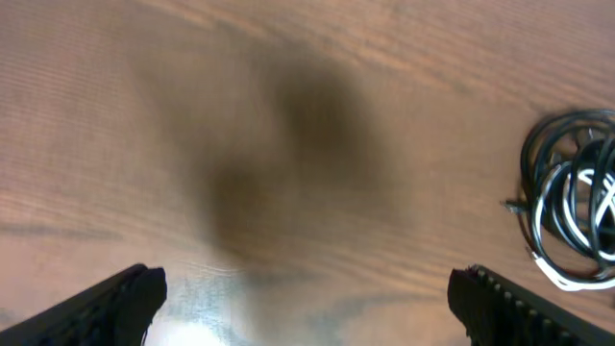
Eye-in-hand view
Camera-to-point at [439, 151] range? 27.2 cm
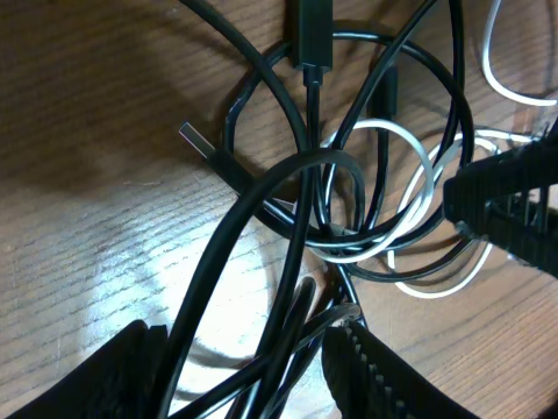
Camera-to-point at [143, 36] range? 12.7 cm
